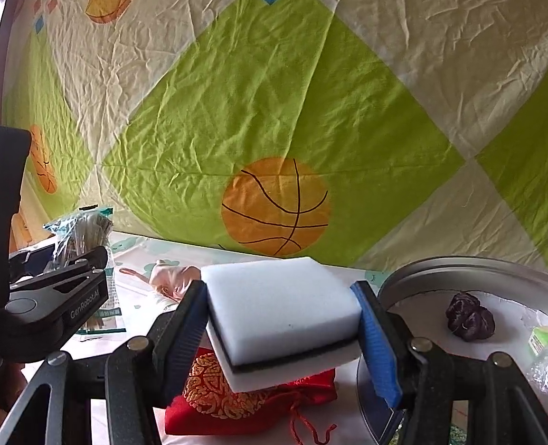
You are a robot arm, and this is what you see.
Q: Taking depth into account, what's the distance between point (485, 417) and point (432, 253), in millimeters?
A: 370 mm
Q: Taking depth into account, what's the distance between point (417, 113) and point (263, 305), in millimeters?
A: 303 mm
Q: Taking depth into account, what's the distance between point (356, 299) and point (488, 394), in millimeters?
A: 64 mm
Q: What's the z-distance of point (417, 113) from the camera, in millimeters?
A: 297 mm
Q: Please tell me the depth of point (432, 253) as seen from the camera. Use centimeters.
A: 37.4 cm
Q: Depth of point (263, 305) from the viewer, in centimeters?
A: 10.5 cm
